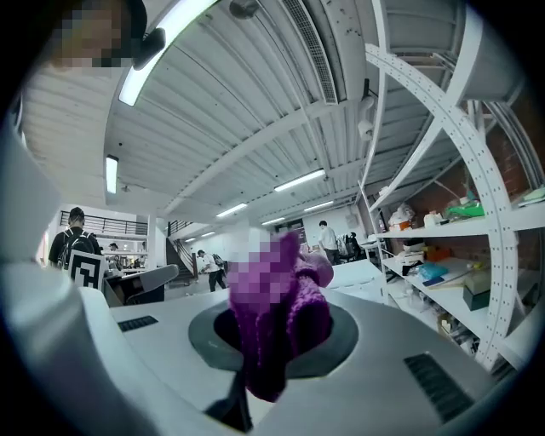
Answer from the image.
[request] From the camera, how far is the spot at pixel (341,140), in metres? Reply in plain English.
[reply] The spot at pixel (341,140) sits 2.237 m from the camera.
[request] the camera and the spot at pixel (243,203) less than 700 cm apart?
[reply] yes
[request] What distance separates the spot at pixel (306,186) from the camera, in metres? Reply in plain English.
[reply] Along the camera's viewing axis, the spot at pixel (306,186) is 4.087 m out.
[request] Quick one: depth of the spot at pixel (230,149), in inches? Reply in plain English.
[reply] In camera coordinates, the spot at pixel (230,149) has a depth of 81.3 in.
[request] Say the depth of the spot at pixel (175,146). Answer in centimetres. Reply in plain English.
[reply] The distance between the lens and the spot at pixel (175,146) is 166.5 cm.
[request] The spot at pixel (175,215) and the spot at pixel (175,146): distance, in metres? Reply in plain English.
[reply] Measured point to point, the spot at pixel (175,215) and the spot at pixel (175,146) are 3.080 m apart.
